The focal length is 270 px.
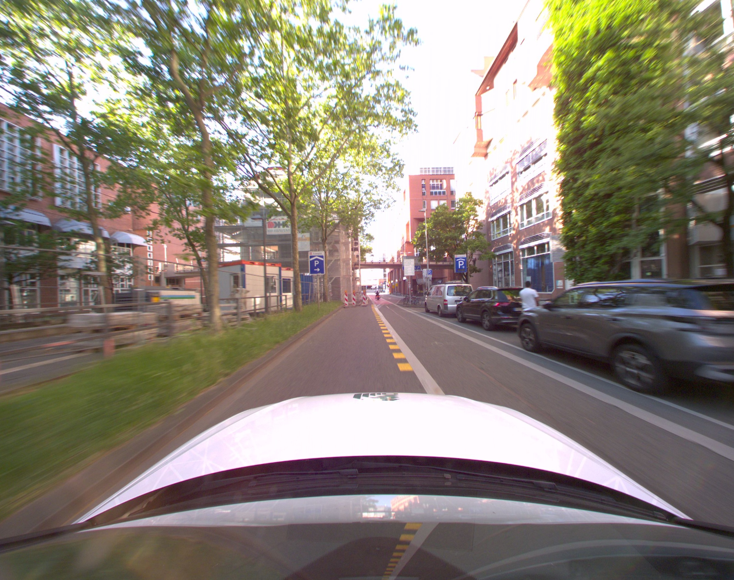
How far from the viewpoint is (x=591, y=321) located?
16.0ft

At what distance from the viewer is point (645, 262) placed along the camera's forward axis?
37.8 feet

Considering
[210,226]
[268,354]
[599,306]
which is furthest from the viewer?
[210,226]

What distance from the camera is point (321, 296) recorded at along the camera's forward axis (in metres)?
28.3

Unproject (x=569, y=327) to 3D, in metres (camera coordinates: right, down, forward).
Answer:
(3.86, 0.76, 5.37)

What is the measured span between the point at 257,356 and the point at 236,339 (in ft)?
2.87

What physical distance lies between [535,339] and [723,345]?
313cm

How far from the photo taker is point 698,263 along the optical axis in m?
10.8

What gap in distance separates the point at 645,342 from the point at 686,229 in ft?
37.6

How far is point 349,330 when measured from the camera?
418 inches

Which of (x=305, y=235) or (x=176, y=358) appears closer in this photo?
(x=176, y=358)

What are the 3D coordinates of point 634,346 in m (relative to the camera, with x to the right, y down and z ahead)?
(3.88, 0.85, 4.06)

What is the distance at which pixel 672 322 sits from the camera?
3.66 meters

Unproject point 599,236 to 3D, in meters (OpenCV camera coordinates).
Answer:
(10.46, -2.33, 12.61)

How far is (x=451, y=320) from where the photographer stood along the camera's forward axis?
13952 mm

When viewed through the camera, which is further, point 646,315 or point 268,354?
point 268,354

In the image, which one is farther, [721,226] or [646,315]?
[721,226]

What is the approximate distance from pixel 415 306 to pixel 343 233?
12.7 m

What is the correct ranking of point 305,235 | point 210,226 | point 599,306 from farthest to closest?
point 305,235 → point 210,226 → point 599,306

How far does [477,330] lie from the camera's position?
1021 centimetres

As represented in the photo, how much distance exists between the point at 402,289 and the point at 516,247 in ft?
148

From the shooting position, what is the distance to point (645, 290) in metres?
4.07

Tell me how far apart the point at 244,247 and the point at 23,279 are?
697 inches
